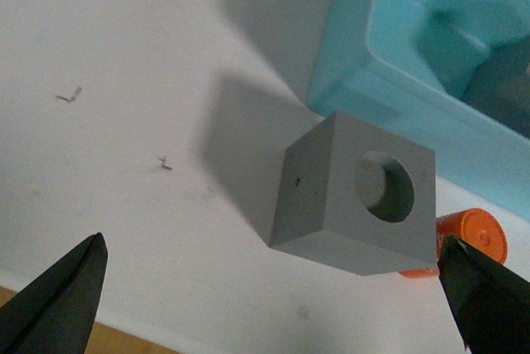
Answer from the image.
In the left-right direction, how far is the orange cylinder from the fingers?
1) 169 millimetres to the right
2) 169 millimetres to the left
1
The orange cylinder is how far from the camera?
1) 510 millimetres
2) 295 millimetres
2
